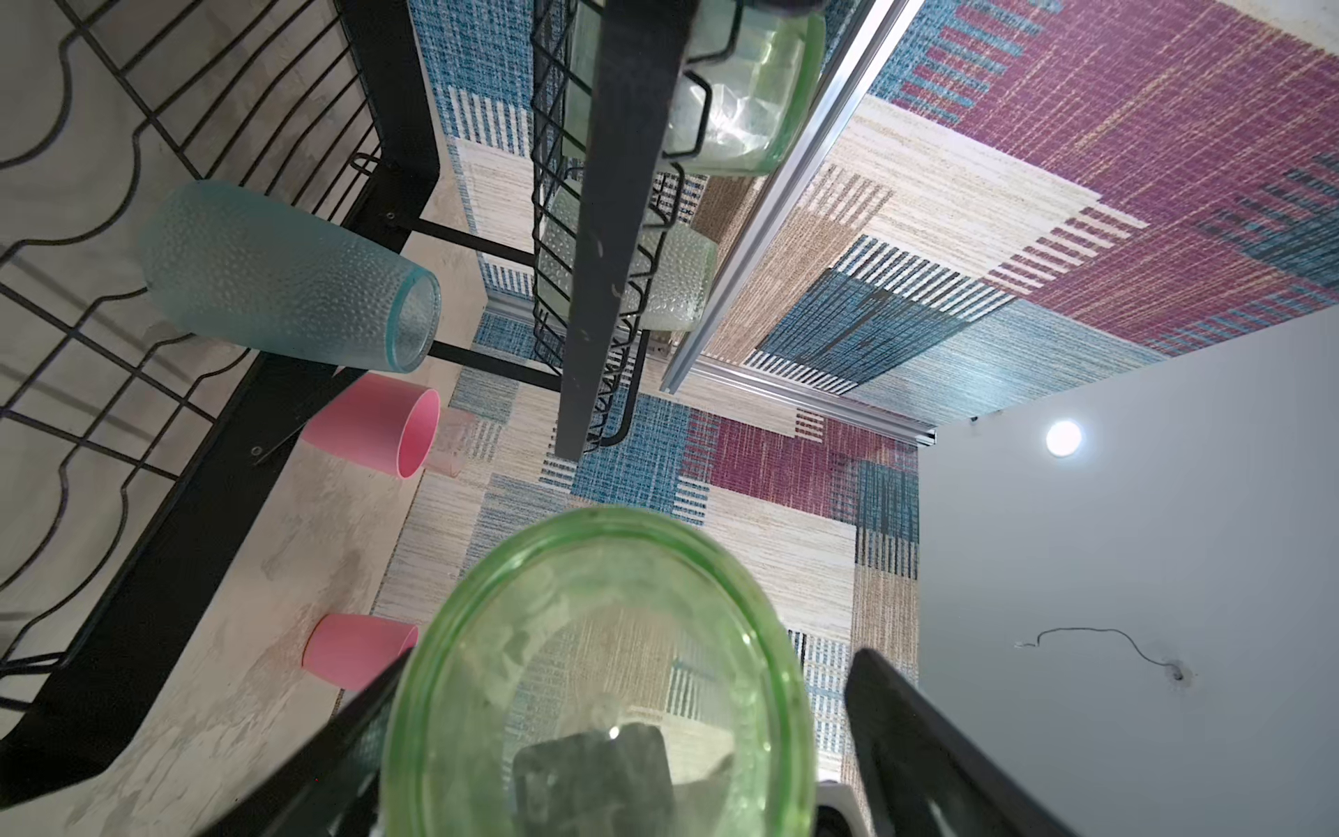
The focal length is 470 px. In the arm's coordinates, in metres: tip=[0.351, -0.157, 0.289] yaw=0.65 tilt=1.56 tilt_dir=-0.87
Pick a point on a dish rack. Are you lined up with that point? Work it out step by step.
Dish rack: at (309, 141)
Spot straight below the gripper: left of the picture
Error right in the picture ≈ 0.050 m
Error up in the picture ≈ -0.302 m
Picture right, in the arm's axes = (cos(yaw), sin(yaw)) = (cos(0.65), sin(0.65)) = (0.796, 0.605)
Picture up, in the arm's axes = (-sin(yaw), cos(yaw)) = (-0.605, 0.796)
Move = error right × picture right + error up × picture up = 0.050 × (0.796, 0.605) + (-0.302) × (-0.605, 0.796) = (0.223, -0.210) m
Target = tip + move = (0.351, -0.157) + (0.223, -0.210) = (0.574, -0.367) m
Length of the move = √(0.223² + (-0.210)²) = 0.306 m
Lined up (within 0.02 m)? 0.306 ≥ 0.02, so no
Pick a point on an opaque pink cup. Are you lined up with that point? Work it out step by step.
Opaque pink cup: at (379, 425)
Spot straight below the gripper: left of the picture
Error right in the picture ≈ -0.135 m (measured in the arm's xy plane; from this camera angle, the point appears right of the landing spot)
Error up in the picture ≈ -0.283 m
Picture right, in the arm's axes = (cos(yaw), sin(yaw)) = (cos(0.65), sin(0.65)) = (0.796, 0.605)
Picture up, in the arm's axes = (-sin(yaw), cos(yaw)) = (-0.605, 0.796)
Move = error right × picture right + error up × picture up = -0.135 × (0.796, 0.605) + (-0.283) × (-0.605, 0.796) = (0.064, -0.307) m
Target = tip + move = (0.351, -0.157) + (0.064, -0.307) = (0.415, -0.464) m
Length of the move = √(0.064² + (-0.307)²) = 0.314 m
Lined up (within 0.02 m)? 0.314 ≥ 0.02, so no
